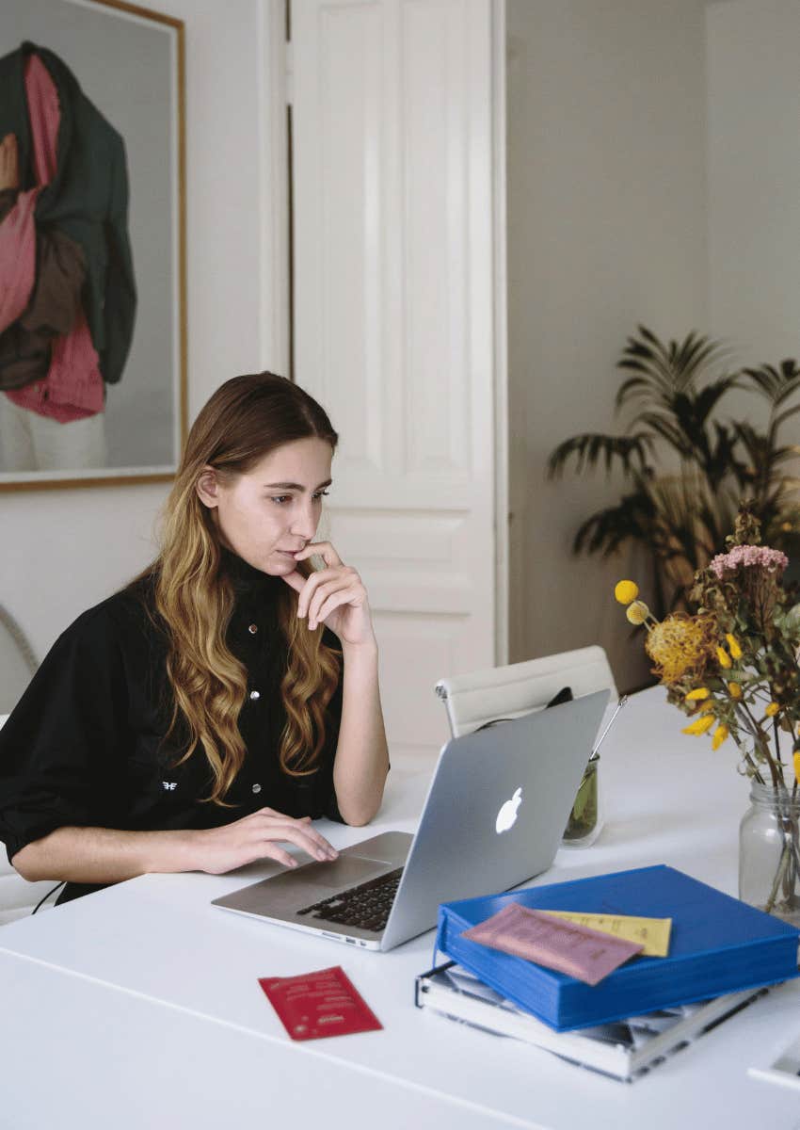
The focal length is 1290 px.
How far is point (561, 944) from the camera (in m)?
1.062
